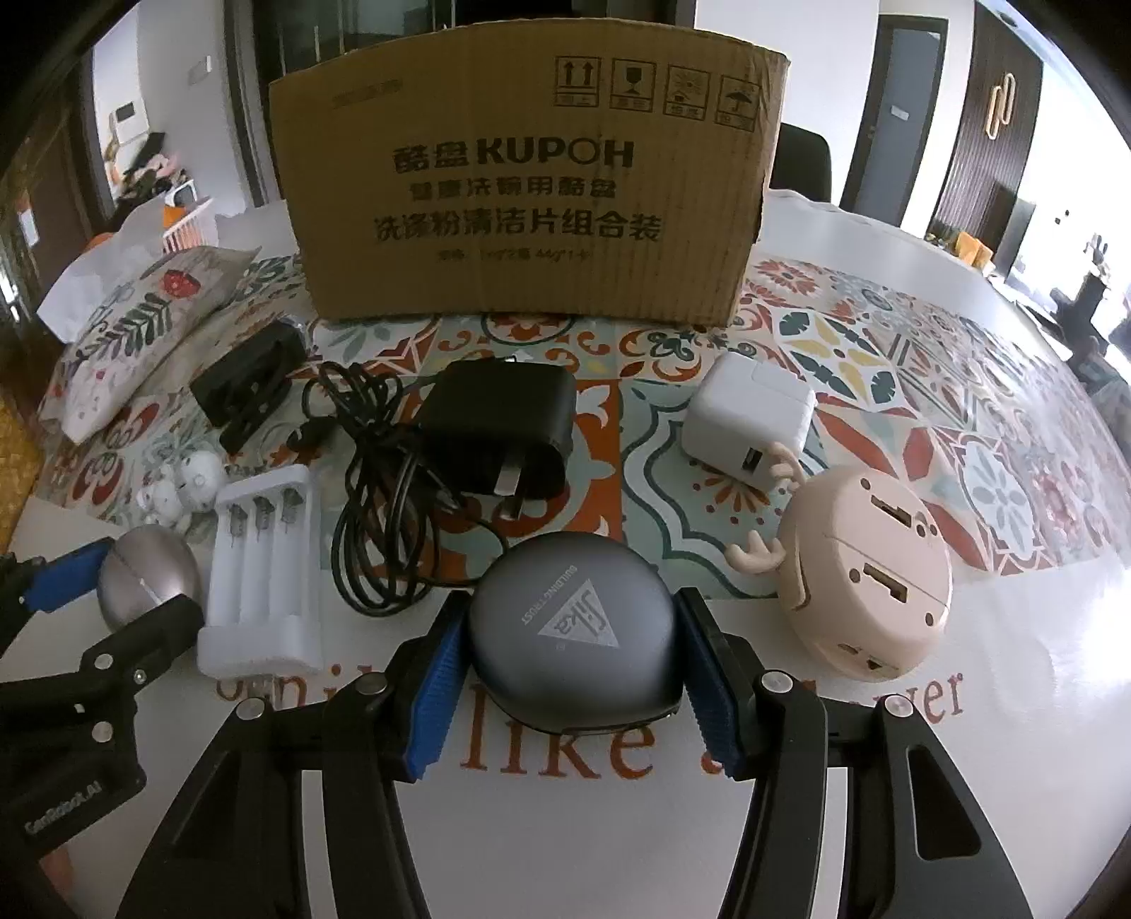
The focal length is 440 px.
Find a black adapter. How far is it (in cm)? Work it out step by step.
Position in the image: (493, 423)
Edge pixels: (414, 418), (572, 436)
Size in the image = √((572 − 414)² + (436 − 418)²) = 159 px
Real size ≈ 5.2 cm
Depth = focal length × real size ÷ size in the image = 440 × 5.2 ÷ 159 = 14.4 cm
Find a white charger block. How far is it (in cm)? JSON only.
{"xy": [748, 404], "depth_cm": 14.2}
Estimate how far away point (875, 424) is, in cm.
18.2
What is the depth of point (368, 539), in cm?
13.6
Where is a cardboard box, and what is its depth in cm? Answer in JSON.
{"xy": [587, 167], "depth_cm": 14.1}
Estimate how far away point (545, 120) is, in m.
0.124
